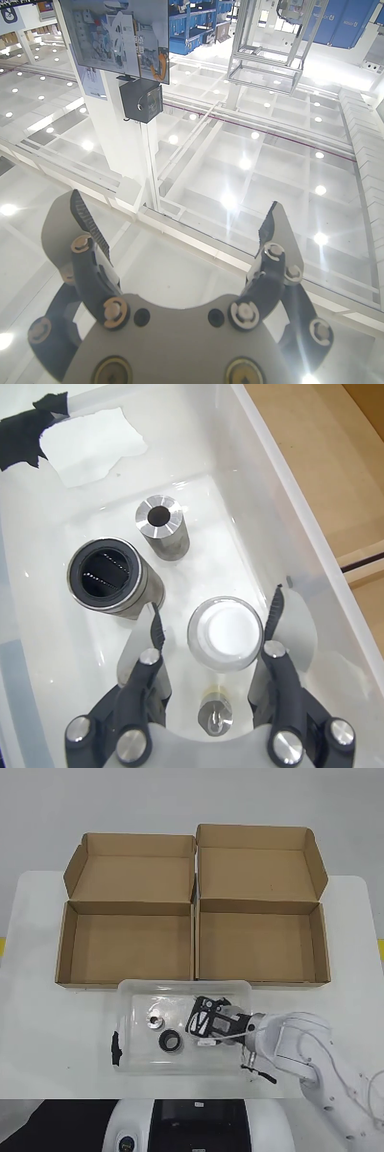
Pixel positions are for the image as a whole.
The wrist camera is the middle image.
<question>width of the smaller steel bushing located at column 163, row 524?
(A) 3.6 cm
(B) 1.7 cm</question>
<answer>A</answer>
<question>Let me know the length of the smaller steel bushing located at column 163, row 524.
(A) 5.7 cm
(B) 2.7 cm
(C) 12.1 cm
(D) 1.2 cm</question>
<answer>A</answer>
<question>What's the camera depth reading for the smaller steel bushing located at column 163, row 524?
(A) 78.3 cm
(B) 16.8 cm
(C) 36.3 cm
(D) 7.8 cm</question>
<answer>B</answer>
<question>camera to the white paper label located at column 90, row 456 distance pls
(A) 27.7 cm
(B) 16.4 cm</question>
<answer>B</answer>
<question>camera to the large black-bored linear bearing located at column 110, row 577 distance pls
(A) 17.2 cm
(B) 32.7 cm</question>
<answer>A</answer>
